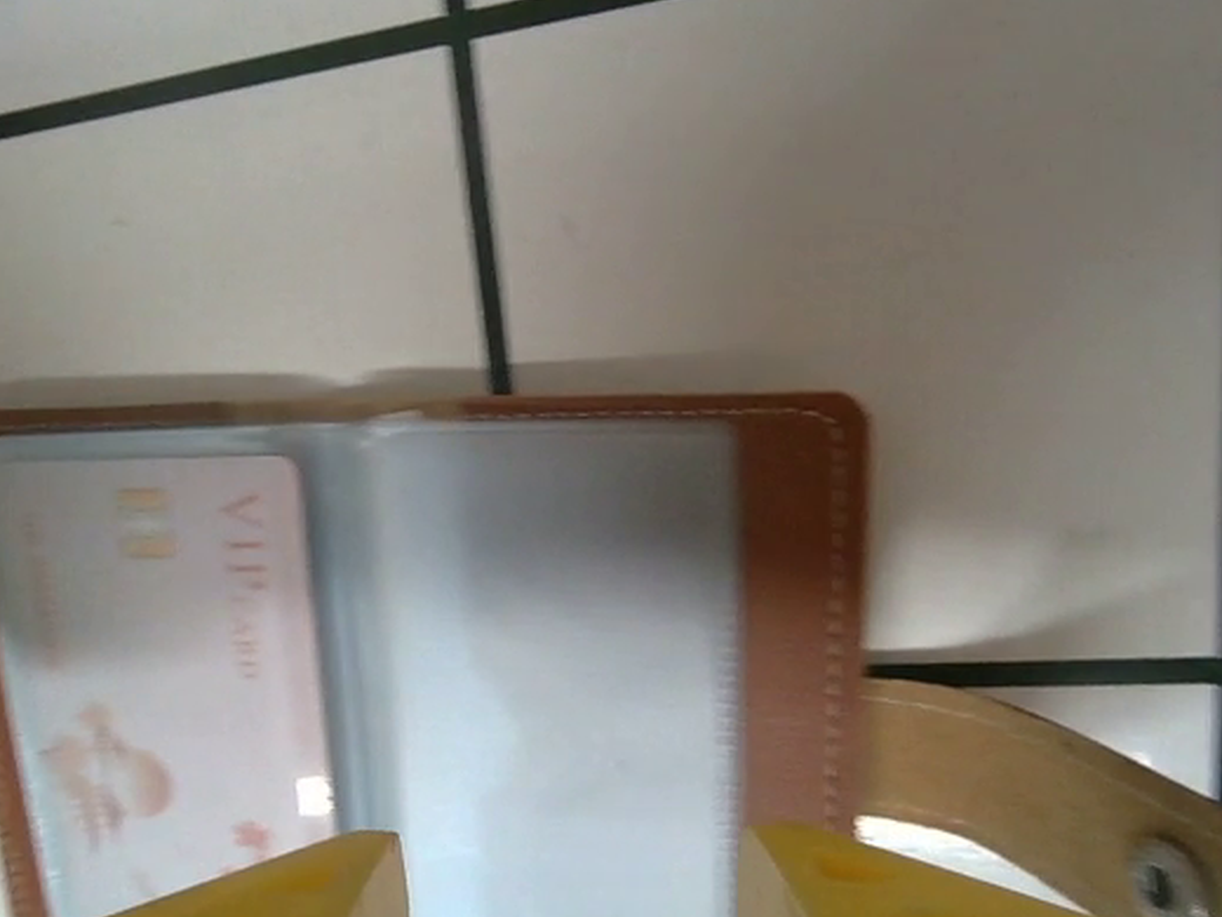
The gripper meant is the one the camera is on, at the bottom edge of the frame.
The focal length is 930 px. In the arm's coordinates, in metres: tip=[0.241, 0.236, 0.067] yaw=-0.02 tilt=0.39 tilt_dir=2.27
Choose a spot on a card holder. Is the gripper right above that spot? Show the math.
Card holder: at (797, 572)
Going straight down, the gripper lands at: (651, 703)
Gap right in the picture ≈ 0.021 m
Gap up in the picture ≈ 0.020 m
Picture right, in the arm's axes = (cos(yaw), sin(yaw)) = (cos(-0.02), sin(-0.02)) = (1.000, -0.020)
Picture up, in the arm's axes = (-sin(yaw), cos(yaw)) = (0.020, 1.000)
Move = gap right × picture right + gap up × picture up = 0.021 × (1.000, -0.020) + 0.020 × (0.020, 1.000) = (0.021, 0.020) m
New position = tip + move = (0.241, 0.236) + (0.021, 0.020) = (0.262, 0.256) m
Distance to move = √(0.021² + 0.020²) = 0.029 m
Lined up (within 0.02 m)? 0.029 ≥ 0.02, so no
